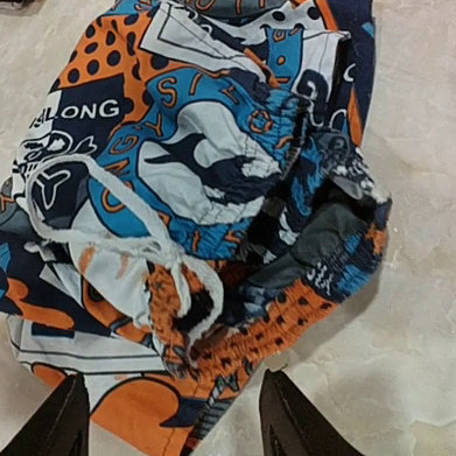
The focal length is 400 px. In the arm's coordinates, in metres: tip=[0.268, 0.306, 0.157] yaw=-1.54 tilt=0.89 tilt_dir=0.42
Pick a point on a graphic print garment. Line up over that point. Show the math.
Graphic print garment: at (189, 210)
Spot straight below the gripper: (252, 366)
Offset right in the picture ~ -0.029 m
Offset up in the picture ~ 0.079 m
Picture right, in the arm's axes = (cos(yaw), sin(yaw)) = (cos(-1.54), sin(-1.54)) = (0.031, -1.000)
Picture up, in the arm's axes = (-sin(yaw), cos(yaw)) = (1.000, 0.031)
Move = offset right * picture right + offset up * picture up = -0.029 * (0.031, -1.000) + 0.079 * (1.000, 0.031) = (0.078, 0.031) m
Target = tip + move = (0.268, 0.306) + (0.078, 0.031) = (0.346, 0.337) m
Distance to move = sqrt(0.078**2 + 0.031**2) = 0.084 m
Lined up before moving (within 0.02 m)? 0.084 >= 0.02, so no
